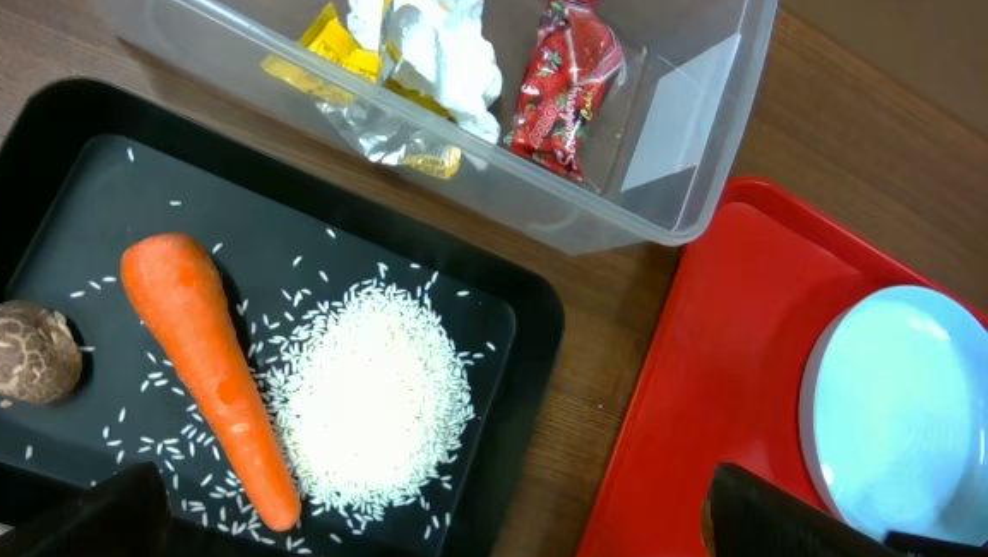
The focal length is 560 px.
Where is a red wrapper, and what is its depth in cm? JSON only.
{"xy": [574, 62], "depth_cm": 32.2}
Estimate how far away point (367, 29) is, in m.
0.292
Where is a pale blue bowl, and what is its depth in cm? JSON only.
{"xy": [894, 384], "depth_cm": 39.2}
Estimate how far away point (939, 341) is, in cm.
40.7
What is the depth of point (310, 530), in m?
0.283
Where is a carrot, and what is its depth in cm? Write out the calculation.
Location: (168, 268)
Opposite edges: (145, 239), (294, 484)
Apparent span = sqrt((294 - 145)^2 + (484 - 239)^2) = 287 px
Actual span ≈ 13.2 cm
Depth = focal length * actual span / apparent span = 560 * 13.2 / 287 = 25.8 cm
